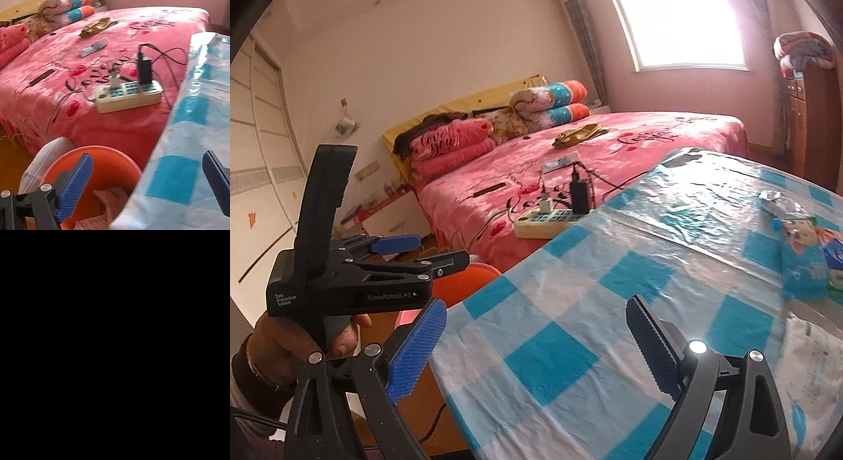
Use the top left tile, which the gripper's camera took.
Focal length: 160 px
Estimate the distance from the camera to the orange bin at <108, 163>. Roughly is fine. 12 inches.
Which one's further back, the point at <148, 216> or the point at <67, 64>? The point at <67, 64>.
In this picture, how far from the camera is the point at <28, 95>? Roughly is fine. 24 inches.
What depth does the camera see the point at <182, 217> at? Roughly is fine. 5 inches.
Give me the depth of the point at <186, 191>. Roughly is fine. 6 inches.
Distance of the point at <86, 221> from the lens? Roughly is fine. 12 inches.
